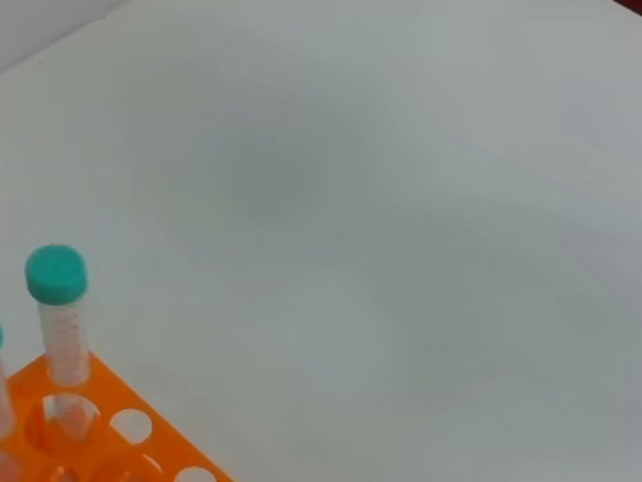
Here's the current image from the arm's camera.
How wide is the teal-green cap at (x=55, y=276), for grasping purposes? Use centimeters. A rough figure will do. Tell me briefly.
A gripper closing on the teal-green cap at (x=55, y=276) needs an opening of about 2cm.
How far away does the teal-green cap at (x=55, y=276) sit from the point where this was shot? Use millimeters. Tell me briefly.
From where the picture was taken, the teal-green cap at (x=55, y=276) is about 361mm away.
